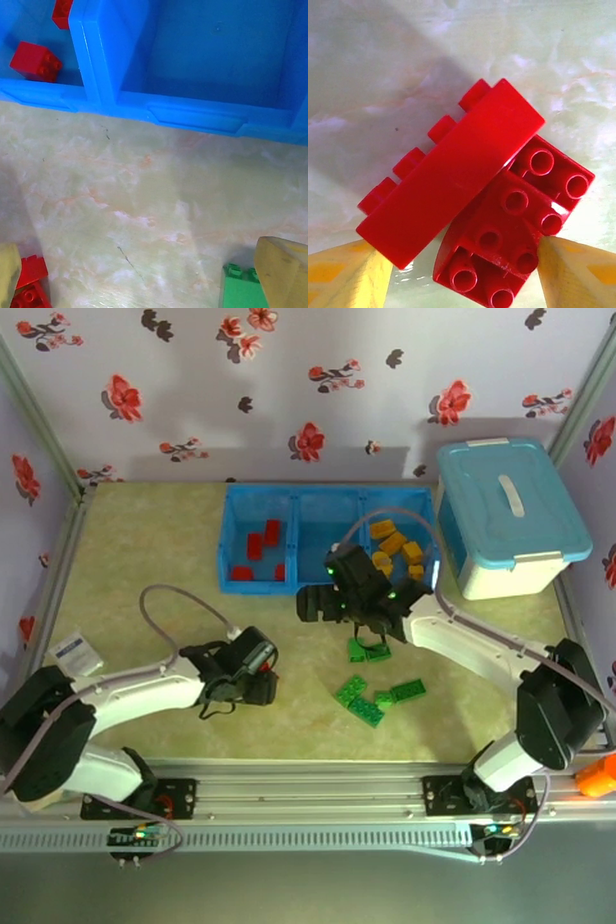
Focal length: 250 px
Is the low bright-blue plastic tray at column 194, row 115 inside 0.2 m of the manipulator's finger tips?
Yes.
